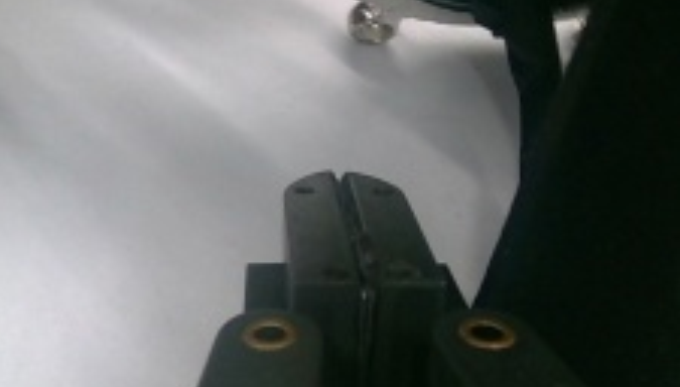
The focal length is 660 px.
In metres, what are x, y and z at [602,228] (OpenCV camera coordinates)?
(0.033, 0.004, 0.085)

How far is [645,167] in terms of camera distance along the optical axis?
100 mm

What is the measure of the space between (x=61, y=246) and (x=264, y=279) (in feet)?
0.203

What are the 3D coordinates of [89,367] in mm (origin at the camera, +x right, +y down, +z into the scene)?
(-45, 31, 115)

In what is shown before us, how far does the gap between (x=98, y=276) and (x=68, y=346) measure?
14 mm

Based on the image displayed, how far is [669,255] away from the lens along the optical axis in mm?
89

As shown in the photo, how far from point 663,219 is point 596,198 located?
14 millimetres

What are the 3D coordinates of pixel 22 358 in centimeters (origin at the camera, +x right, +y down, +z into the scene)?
(-5.8, 3.0, 11.5)

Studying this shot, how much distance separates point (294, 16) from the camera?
0.555 feet

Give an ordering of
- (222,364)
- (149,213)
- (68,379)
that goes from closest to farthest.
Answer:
1. (222,364)
2. (68,379)
3. (149,213)

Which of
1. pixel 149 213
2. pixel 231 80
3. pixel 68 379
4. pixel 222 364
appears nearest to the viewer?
pixel 222 364

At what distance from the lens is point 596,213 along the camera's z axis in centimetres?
9.0

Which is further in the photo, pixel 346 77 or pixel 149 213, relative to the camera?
pixel 346 77

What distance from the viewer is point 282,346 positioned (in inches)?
2.67

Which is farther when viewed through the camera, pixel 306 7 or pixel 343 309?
pixel 306 7

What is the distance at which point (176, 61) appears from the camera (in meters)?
0.158

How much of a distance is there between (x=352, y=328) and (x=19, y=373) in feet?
0.233

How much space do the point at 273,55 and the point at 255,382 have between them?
112 mm

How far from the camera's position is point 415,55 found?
16.5 cm

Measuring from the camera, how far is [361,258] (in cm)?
8.2

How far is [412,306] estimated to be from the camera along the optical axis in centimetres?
7.6

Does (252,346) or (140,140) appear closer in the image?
(252,346)
